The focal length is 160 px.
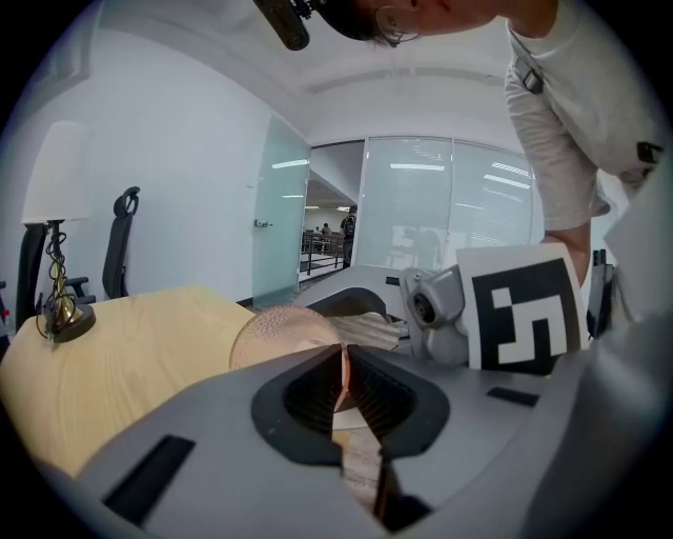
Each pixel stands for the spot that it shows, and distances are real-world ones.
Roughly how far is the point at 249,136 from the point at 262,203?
752 mm

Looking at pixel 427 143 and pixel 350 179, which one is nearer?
pixel 427 143

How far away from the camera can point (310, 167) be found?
8.079 feet

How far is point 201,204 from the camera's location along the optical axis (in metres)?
1.058

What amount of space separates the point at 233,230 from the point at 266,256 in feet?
1.708

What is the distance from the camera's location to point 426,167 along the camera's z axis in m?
1.534

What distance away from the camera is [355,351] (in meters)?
0.092

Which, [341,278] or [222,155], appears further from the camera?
[222,155]

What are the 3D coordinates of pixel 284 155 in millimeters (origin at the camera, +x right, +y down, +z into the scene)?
(-674, -1442, 1704)

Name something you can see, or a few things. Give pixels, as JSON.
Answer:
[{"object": "cup", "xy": [284, 332]}, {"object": "small lamp", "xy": [58, 316]}]

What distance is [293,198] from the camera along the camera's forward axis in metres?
2.030

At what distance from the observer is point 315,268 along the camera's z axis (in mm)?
3631

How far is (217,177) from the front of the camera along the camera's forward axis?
111.3cm

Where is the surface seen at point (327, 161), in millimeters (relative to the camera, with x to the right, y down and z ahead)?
(-192, -2024, 2653)

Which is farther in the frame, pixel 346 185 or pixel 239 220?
pixel 346 185

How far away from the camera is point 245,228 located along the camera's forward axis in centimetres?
151.5

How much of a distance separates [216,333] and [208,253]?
138.4cm

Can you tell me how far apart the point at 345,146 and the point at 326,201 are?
1741 mm
